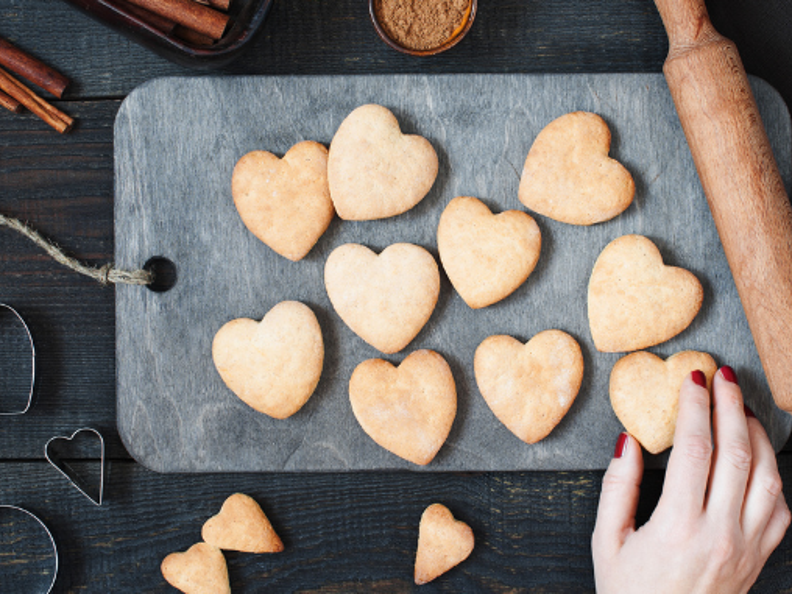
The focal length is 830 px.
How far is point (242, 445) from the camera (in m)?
0.413
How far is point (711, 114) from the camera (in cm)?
37.2
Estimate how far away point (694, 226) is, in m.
0.404
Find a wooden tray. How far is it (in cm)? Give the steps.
Position in the image: (471, 164)
Edge pixels: (120, 290), (789, 183)
Apparent size = sqrt((789 - 120)^2 + (290 - 183)^2) = 678 px
True size ≈ 33.5 cm
Distance = focal length * true size / apparent size = 830 * 33.5 / 678 = 41.0 cm
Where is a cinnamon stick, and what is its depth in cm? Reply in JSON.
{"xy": [5, 53], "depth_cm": 42.6}
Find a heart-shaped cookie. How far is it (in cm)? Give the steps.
Position in the image: (638, 297)
Edge pixels: (607, 351), (661, 254)
Apparent size = sqrt((661 - 607)^2 + (351 - 254)^2) = 111 px
True size ≈ 5.3 cm
Distance = focal length * true size / apparent size = 830 * 5.3 / 111 = 39.6 cm
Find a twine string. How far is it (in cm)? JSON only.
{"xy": [16, 225], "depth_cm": 42.3}
